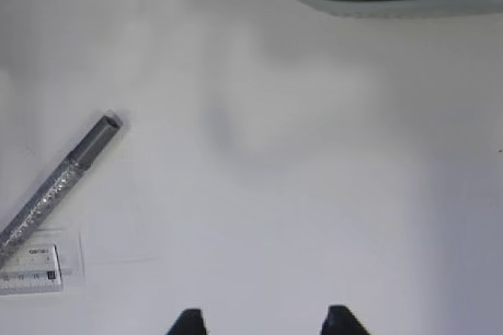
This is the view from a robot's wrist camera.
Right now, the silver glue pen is 23.1 cm from the gripper tips.
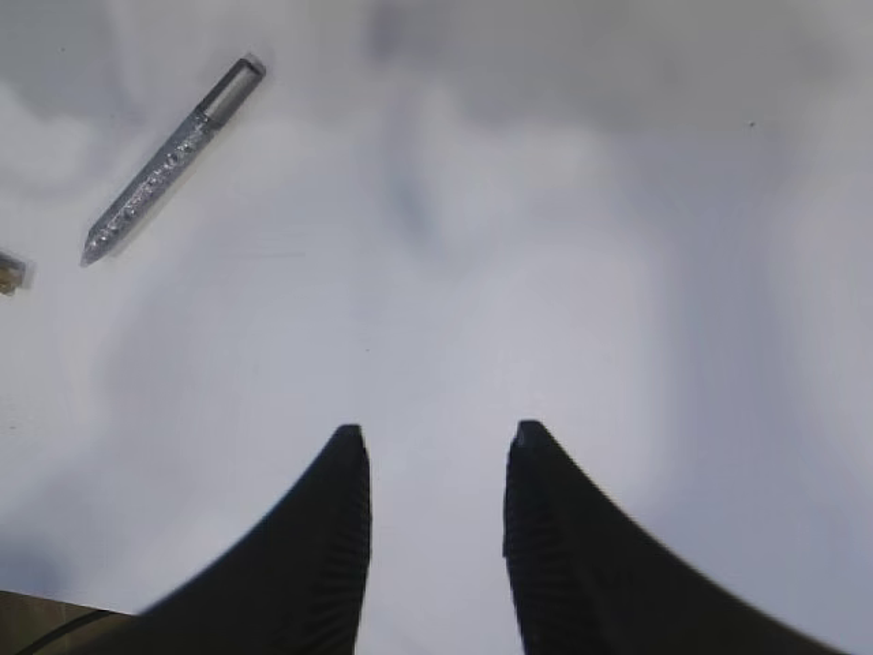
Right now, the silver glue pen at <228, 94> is 23.8 cm from the gripper tips.
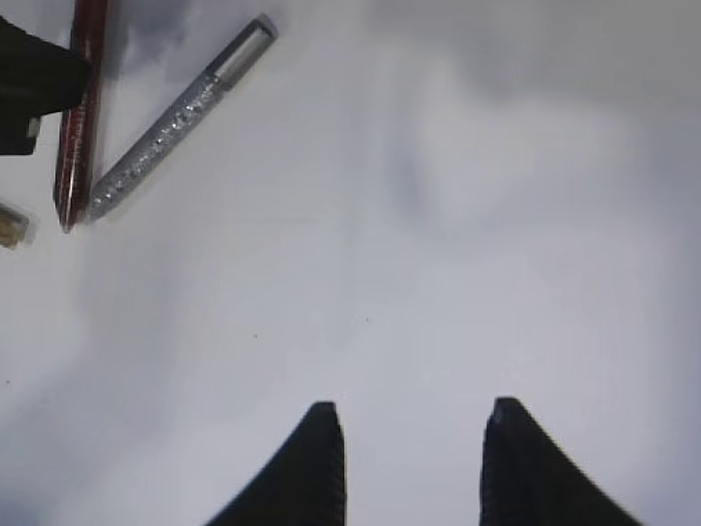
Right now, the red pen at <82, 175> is 27.8 cm from the gripper tips.
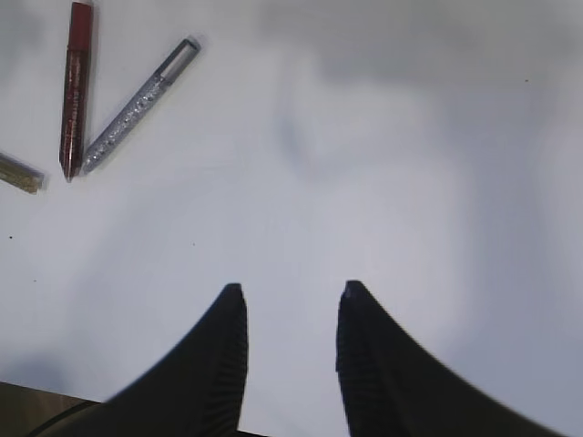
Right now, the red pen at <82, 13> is 29.8 cm from the gripper tips.
